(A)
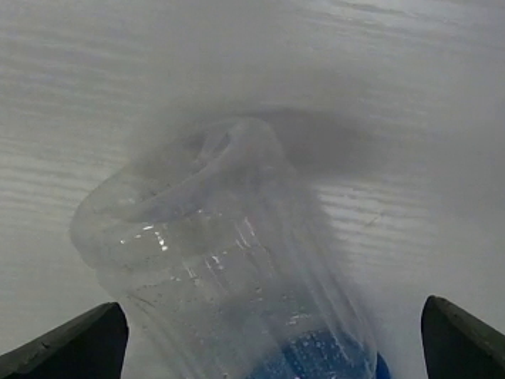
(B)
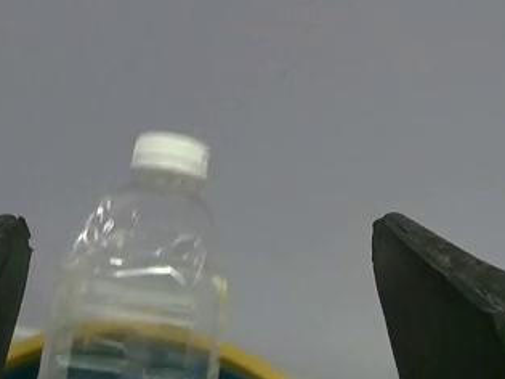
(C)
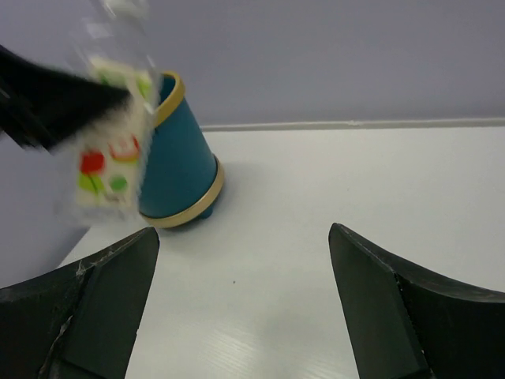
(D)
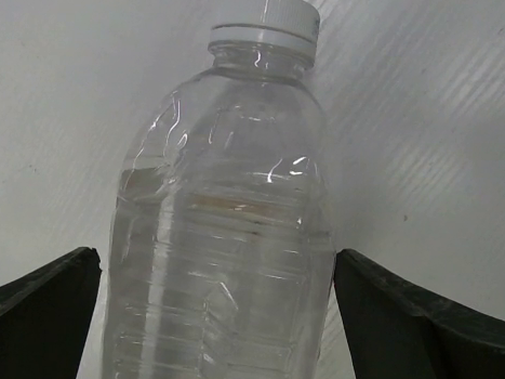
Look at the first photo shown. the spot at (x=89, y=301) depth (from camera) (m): 0.21
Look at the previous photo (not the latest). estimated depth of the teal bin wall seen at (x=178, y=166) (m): 0.59
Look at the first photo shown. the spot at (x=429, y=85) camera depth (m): 0.19
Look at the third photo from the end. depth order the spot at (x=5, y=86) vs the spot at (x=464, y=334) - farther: spot at (x=5, y=86)
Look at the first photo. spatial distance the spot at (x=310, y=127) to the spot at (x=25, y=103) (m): 0.09
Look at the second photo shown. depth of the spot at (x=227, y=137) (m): 0.50
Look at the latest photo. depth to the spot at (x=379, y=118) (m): 0.20
